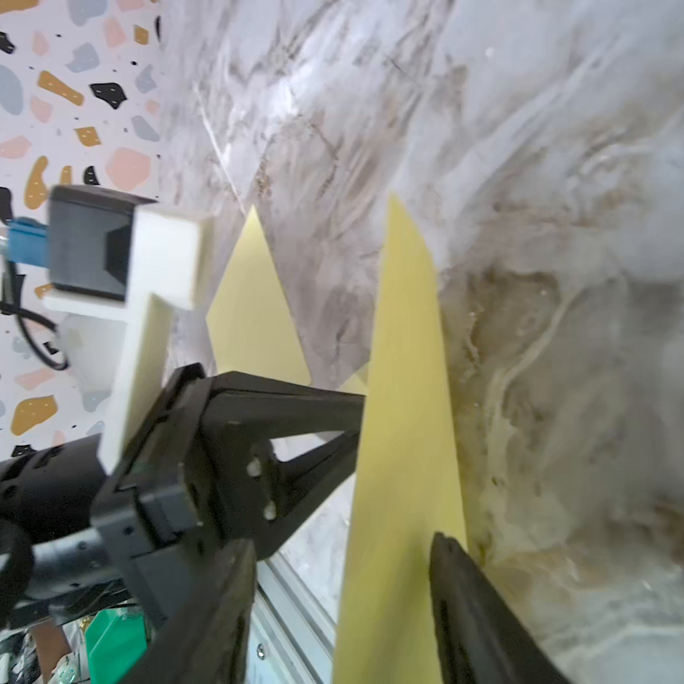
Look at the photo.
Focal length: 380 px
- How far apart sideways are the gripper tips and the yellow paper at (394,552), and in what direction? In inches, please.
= 0.4 right
